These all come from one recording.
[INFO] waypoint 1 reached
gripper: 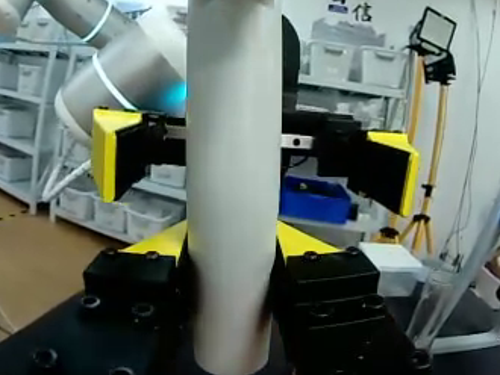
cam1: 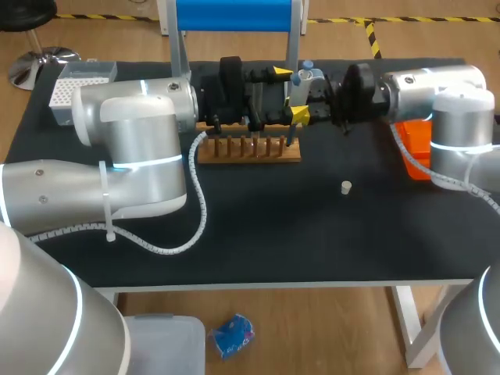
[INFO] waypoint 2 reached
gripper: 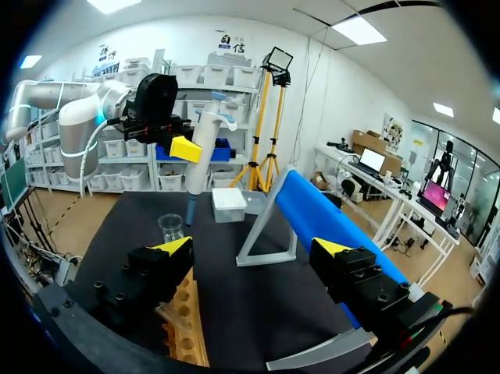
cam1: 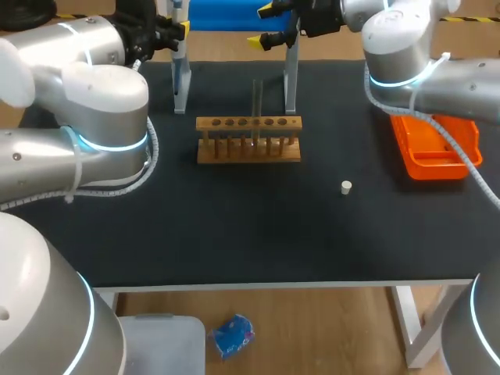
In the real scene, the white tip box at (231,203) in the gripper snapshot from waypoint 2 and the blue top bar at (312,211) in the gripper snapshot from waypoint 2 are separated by 1.2 feet, point to point.
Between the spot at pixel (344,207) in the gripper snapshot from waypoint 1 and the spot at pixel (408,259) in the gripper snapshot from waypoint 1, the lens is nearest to the spot at pixel (408,259) in the gripper snapshot from waypoint 1.
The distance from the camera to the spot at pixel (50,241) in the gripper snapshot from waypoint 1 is 6.3 feet.
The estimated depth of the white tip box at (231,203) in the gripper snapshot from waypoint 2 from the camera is 1.8 feet.
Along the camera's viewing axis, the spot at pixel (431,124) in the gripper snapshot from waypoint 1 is 7.2 feet out.
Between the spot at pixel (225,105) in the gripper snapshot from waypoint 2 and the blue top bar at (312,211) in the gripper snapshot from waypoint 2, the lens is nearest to the blue top bar at (312,211) in the gripper snapshot from waypoint 2.
